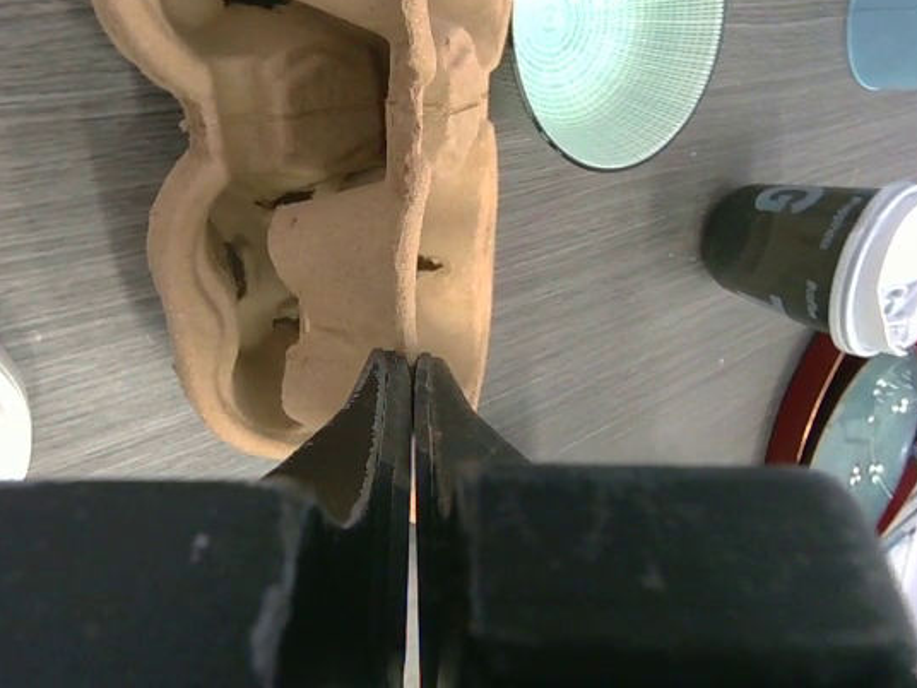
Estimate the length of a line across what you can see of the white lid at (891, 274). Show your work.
True size ~ 8.3 cm
Endpoints: (875, 353), (910, 184)
Size in pixels = sqrt((910 - 875)**2 + (353 - 184)**2) = 173 px
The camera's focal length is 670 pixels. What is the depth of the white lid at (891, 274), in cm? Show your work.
Distance = focal length * true size / size in pixels = 670 * 8.3 / 173 = 32.1 cm
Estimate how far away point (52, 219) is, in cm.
20.7
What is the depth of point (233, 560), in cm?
3.2
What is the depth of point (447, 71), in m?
0.147
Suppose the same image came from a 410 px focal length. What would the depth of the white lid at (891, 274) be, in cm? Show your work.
Distance = focal length * true size / size in pixels = 410 * 8.3 / 173 = 19.7 cm
